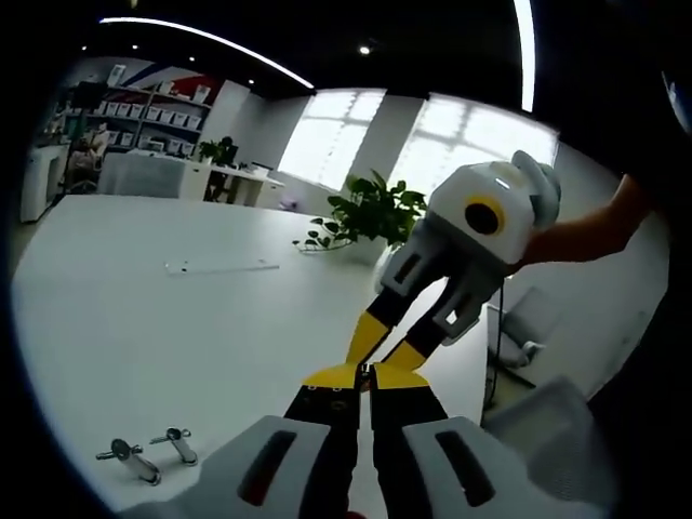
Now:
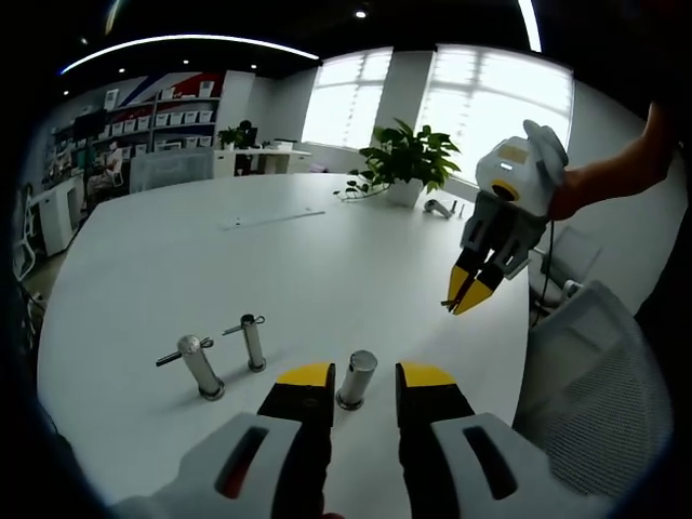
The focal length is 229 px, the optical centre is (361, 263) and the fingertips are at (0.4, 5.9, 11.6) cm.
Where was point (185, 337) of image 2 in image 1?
[116, 439]
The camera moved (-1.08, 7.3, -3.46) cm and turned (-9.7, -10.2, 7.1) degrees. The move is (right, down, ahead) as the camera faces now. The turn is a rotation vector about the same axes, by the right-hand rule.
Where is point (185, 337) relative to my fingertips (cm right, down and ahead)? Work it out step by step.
Match in image 1: (116, 439)
Lens distortion: too large to triangulate
Depth ~ 12.3 cm
Right of the camera ~ -12.8 cm
Down from the camera ~ 5.4 cm
Offset = (right, down, depth) - fingertips = (-12.8, 5.4, 12.3) - (0.4, 5.9, 11.6) = (-13.2, -0.5, 0.7) cm
Between the fingers? no
